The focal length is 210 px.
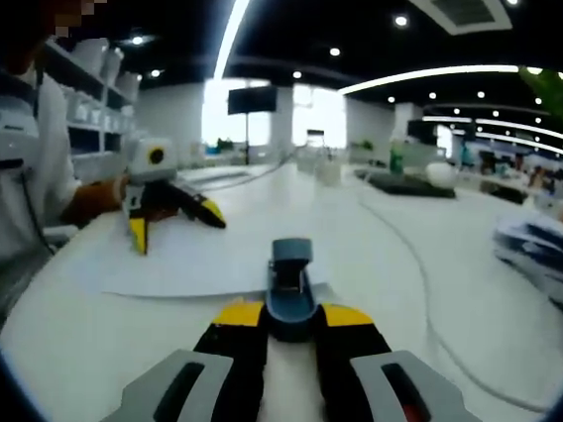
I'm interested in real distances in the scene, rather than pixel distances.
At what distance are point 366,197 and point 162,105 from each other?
4918 millimetres

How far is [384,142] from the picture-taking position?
17.607 ft

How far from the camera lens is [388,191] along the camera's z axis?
1.580 ft

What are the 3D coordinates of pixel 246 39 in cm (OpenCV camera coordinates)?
(-65.7, -306.7, 279.4)

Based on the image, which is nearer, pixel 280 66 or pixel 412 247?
pixel 412 247

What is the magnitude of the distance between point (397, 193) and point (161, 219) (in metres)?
0.521

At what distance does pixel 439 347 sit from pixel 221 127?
4.782 m

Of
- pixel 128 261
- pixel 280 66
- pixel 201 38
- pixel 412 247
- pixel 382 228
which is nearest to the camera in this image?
pixel 128 261

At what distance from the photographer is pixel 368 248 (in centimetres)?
21.4

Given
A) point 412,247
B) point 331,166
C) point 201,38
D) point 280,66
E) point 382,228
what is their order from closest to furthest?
1. point 412,247
2. point 382,228
3. point 331,166
4. point 201,38
5. point 280,66

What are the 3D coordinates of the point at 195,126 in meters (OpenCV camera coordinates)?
(-1.879, -1.839, 4.063)

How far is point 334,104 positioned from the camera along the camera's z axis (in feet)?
15.836

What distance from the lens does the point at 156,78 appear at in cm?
345.7

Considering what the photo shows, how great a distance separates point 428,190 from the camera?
0.456 m

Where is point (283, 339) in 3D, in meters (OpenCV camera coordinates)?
(0.001, 0.070, 0.100)

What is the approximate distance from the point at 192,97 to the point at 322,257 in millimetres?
4917

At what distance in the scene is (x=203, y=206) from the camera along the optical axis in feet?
0.881

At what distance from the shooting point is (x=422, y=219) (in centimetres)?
29.8

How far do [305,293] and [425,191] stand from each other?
0.506 m

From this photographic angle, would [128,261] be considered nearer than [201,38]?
Yes

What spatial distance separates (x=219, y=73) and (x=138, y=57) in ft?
6.119

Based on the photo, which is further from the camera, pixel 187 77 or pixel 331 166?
pixel 187 77

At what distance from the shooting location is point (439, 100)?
374.7cm
